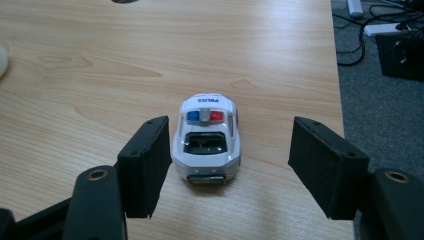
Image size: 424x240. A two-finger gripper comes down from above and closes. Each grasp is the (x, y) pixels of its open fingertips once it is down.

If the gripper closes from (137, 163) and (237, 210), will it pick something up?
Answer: No

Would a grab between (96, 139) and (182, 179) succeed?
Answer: No

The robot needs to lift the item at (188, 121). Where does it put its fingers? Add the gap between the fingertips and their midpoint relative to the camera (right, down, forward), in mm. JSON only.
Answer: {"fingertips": [[161, 137], [253, 136]], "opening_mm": 62, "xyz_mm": [-3, 12, 146]}

